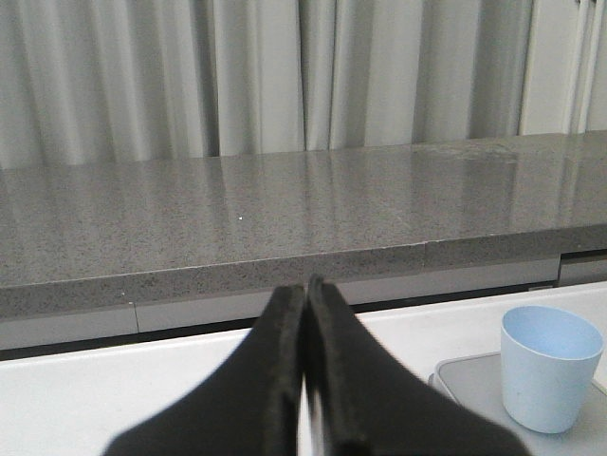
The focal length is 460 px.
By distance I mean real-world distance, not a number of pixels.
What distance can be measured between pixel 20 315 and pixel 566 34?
132.7 centimetres

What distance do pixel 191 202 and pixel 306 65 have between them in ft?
1.723

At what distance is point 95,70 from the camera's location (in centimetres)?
106.9

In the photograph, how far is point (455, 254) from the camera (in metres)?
0.619

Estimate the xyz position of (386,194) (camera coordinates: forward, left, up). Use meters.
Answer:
(0.803, -0.142, 0.022)

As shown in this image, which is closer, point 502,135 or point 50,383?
point 50,383

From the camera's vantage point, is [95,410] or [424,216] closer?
[95,410]

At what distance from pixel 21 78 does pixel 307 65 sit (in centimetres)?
64.5

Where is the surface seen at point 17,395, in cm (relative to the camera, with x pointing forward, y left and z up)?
(49.1, 30.1, -19.8)

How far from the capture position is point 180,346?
56.7 cm

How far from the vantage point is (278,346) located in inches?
3.46

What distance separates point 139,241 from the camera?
0.632 metres

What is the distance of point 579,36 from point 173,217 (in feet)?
3.668

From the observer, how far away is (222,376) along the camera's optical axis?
0.077 m

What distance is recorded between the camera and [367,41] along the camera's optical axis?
117.3cm

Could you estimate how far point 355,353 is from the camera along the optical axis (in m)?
0.084

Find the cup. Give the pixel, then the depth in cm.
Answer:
[550, 365], 34.4 cm
